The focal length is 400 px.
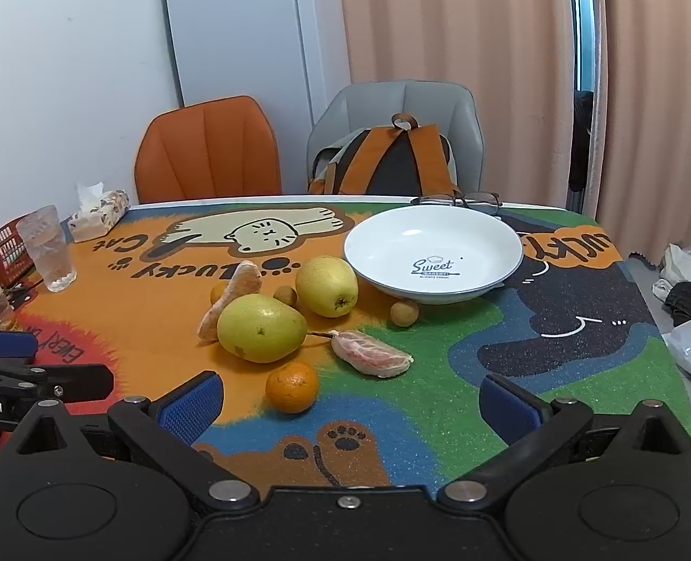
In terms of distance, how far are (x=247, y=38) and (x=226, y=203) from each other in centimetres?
72.9

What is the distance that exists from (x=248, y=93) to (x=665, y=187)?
5.891 ft

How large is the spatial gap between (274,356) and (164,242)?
0.392 metres

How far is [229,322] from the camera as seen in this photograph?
0.342 m

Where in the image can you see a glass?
[48,249]

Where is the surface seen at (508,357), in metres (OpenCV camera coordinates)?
(0.146, 0.069, 0.336)

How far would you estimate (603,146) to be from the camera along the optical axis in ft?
4.458

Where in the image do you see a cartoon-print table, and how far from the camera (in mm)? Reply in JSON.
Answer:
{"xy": [580, 354], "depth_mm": 322}

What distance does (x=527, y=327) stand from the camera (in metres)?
0.364

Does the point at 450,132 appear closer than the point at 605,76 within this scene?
Yes

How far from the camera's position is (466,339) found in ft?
1.190

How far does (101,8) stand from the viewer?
82.6 cm

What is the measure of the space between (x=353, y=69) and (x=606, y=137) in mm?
1110

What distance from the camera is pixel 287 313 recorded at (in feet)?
1.140

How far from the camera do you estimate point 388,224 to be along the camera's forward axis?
511 millimetres

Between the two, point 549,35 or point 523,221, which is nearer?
point 523,221

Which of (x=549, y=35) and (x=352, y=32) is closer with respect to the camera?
(x=549, y=35)

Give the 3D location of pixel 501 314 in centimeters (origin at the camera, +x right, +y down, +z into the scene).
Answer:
(15.8, 3.5, 38.6)

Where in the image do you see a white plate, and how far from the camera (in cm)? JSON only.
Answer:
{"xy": [499, 241], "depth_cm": 45.5}

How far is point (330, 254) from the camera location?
1.720 feet
